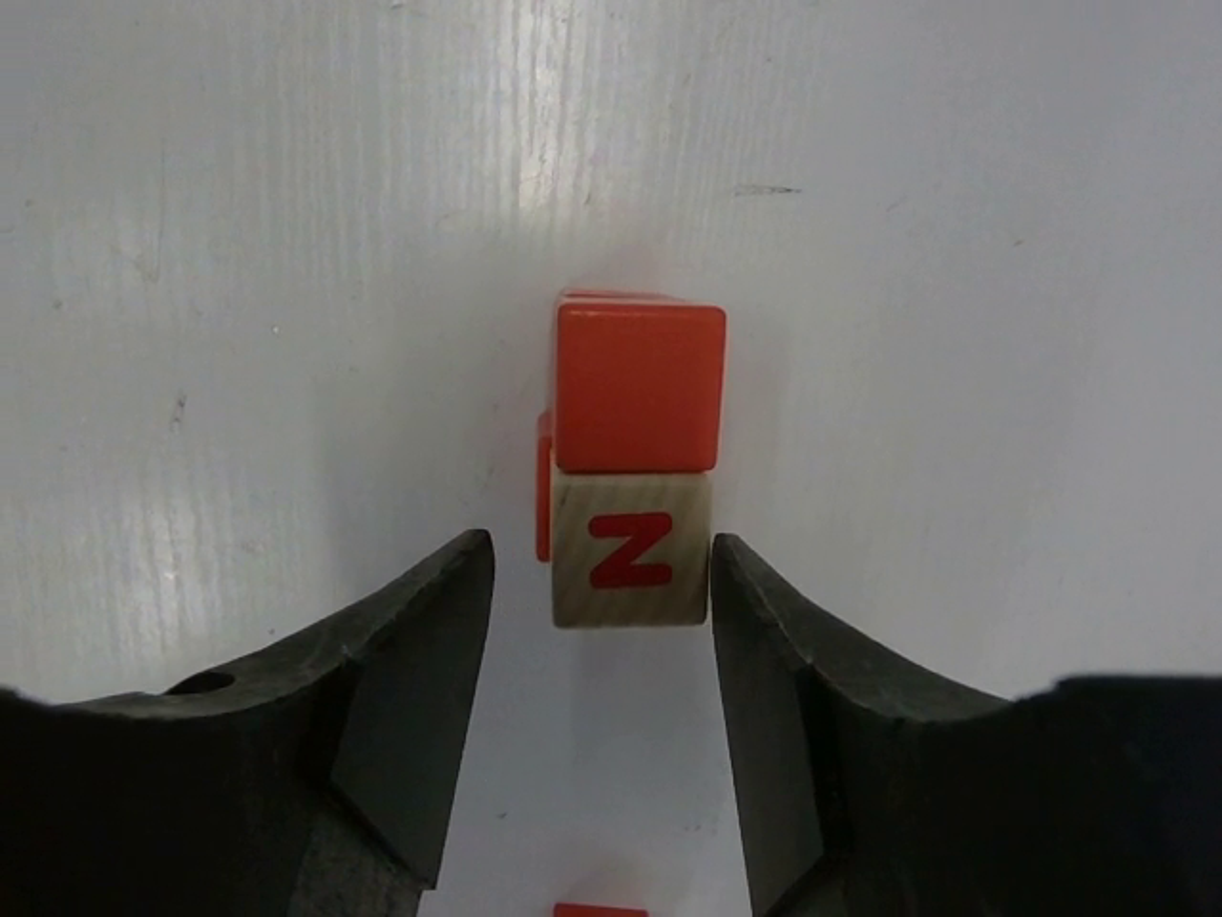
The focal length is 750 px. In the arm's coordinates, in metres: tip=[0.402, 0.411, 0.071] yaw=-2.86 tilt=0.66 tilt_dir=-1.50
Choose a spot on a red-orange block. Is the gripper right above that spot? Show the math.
Red-orange block: at (638, 362)
Going straight down, the gripper lands at: (598, 549)
Error right in the image ≈ 0.006 m
Error up in the image ≈ 0.038 m
Image right, in the arm's axes = (cos(yaw), sin(yaw)) = (cos(-2.86), sin(-2.86)) = (-0.961, -0.278)
Image up, in the arm's axes = (-sin(yaw), cos(yaw)) = (0.278, -0.961)
Move = error right * image right + error up * image up = 0.006 * (-0.961, -0.278) + 0.038 * (0.278, -0.961) = (0.005, -0.038) m
Goal = tip + move = (0.402, 0.411) + (0.005, -0.038) = (0.407, 0.373) m
Length of the move = sqrt(0.005^2 + (-0.038)^2) = 0.038 m
Lined up (within 0.02 m)? 0.038 >= 0.02, so no
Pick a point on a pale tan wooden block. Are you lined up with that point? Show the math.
Pale tan wooden block: at (631, 533)
Going straight down, the gripper lands at: (598, 549)
Error right in the image ≈ 0.005 m
Error up in the image ≈ 0.007 m
Image right, in the arm's axes = (cos(yaw), sin(yaw)) = (cos(-2.86), sin(-2.86)) = (-0.961, -0.278)
Image up, in the arm's axes = (-sin(yaw), cos(yaw)) = (0.278, -0.961)
Move = error right * image right + error up * image up = 0.005 * (-0.961, -0.278) + 0.007 * (0.278, -0.961) = (-0.003, -0.008) m
Goal = tip + move = (0.402, 0.411) + (-0.003, -0.008) = (0.399, 0.403) m
Length of the move = sqrt((-0.003)^2 + (-0.008)^2) = 0.009 m
Lined up (within 0.02 m)? 0.009 < 0.02, so yes
